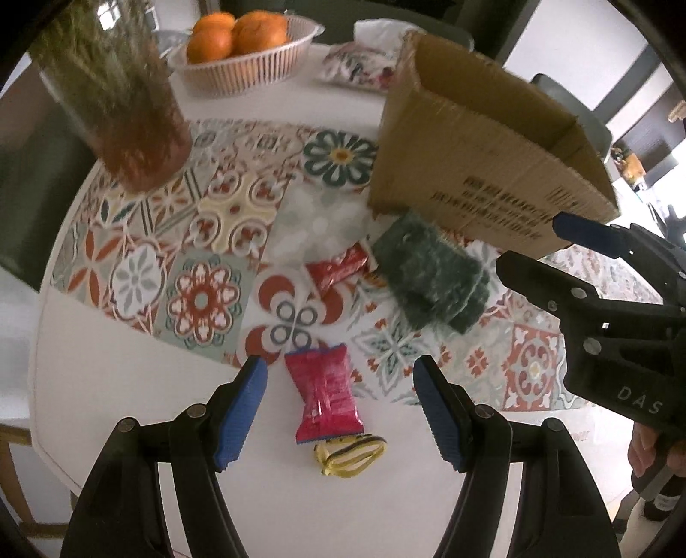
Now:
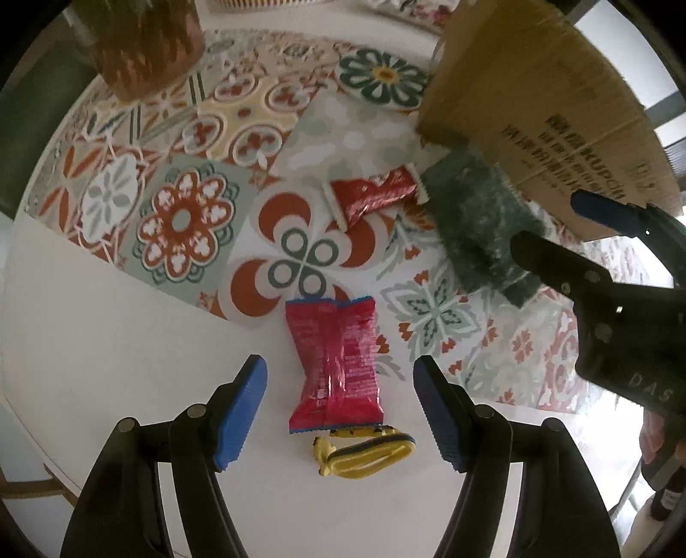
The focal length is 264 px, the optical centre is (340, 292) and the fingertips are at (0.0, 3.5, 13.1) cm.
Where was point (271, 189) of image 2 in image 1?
[264, 272]
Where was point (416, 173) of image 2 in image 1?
[368, 246]
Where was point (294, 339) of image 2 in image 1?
[292, 378]
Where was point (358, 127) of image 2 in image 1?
[322, 213]
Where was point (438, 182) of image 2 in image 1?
[383, 252]
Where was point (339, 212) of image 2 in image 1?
[314, 286]
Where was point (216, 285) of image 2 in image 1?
[234, 346]
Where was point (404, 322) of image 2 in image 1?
[371, 358]
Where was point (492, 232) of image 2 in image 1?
[429, 282]
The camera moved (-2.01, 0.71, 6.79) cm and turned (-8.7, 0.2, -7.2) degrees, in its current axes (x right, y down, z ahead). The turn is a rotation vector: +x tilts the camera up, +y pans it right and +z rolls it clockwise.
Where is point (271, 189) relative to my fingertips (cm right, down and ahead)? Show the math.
In image 1: (264, 272)
Lens distortion: too large to triangulate
Depth ≈ 16.2 cm
Right of the camera ≈ -4.5 cm
Down from the camera ≈ -6.8 cm
From the fingertips = (right, down, depth) - fingertips = (-4.5, -6.8, 16.2) - (0.0, 3.5, 13.1) = (-4.5, -10.3, 3.1) cm
Would the fingertips close on that exact spot? no
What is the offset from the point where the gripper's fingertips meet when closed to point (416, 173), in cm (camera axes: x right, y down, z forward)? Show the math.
In image 1: (368, 246)
Lens distortion: too large to triangulate
Depth ≈ 16.0 cm
Right of the camera ≈ 5.2 cm
Down from the camera ≈ -8.0 cm
From the fingertips = (right, down, depth) - fingertips = (5.2, -8.0, 16.0) - (0.0, 3.5, 13.1) = (5.2, -11.5, 2.9) cm
Would the fingertips close on that exact spot? no
